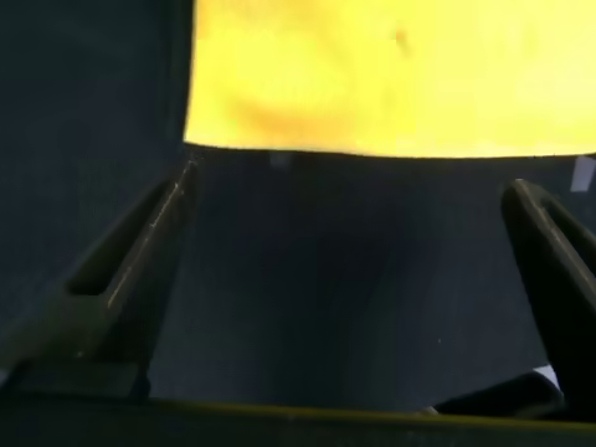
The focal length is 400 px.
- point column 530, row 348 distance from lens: 33.3 centimetres.
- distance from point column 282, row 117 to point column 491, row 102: 12.9 centimetres.
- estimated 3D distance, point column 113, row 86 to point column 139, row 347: 14.0 centimetres.
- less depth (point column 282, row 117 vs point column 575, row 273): Point column 575, row 273.
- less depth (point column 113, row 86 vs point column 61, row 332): Point column 61, row 332.
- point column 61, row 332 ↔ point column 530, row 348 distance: 36.7 centimetres.
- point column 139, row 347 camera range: 8.6 centimetres.
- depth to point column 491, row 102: 23.4 centimetres.
